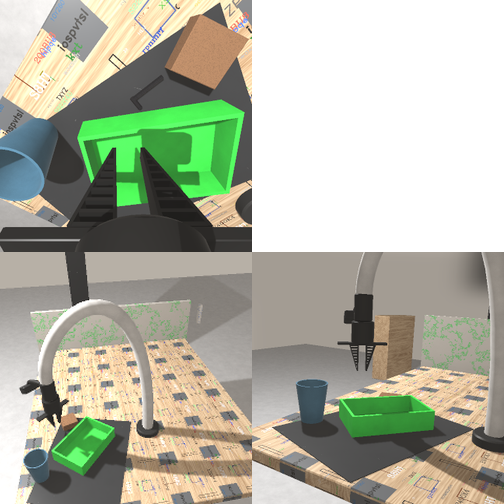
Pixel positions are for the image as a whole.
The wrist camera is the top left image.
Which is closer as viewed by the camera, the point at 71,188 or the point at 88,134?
the point at 88,134

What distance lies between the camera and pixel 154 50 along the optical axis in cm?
21.3

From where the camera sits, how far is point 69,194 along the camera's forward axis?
0.312 m

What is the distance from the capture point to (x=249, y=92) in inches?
9.84

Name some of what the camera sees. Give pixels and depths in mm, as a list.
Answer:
- cup [14,167]: 213 mm
- box [205,51]: 193 mm
- tray [174,148]: 278 mm
- hex key [144,90]: 229 mm

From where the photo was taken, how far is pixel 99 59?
0.214m

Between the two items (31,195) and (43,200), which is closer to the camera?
(31,195)

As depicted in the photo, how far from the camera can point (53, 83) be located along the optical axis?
222mm

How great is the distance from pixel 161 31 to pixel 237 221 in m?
0.402

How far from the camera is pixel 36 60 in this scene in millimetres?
208

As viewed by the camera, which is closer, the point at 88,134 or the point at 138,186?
the point at 88,134

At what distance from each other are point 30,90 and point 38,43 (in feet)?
0.204

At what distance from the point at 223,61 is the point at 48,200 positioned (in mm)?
353

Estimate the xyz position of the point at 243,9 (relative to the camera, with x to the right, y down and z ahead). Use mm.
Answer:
(130, -130, 204)

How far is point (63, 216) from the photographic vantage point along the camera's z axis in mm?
342

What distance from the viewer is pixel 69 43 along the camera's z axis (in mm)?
203

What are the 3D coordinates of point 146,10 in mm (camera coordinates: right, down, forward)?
(22, -130, 195)

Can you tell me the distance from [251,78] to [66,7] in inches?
9.69
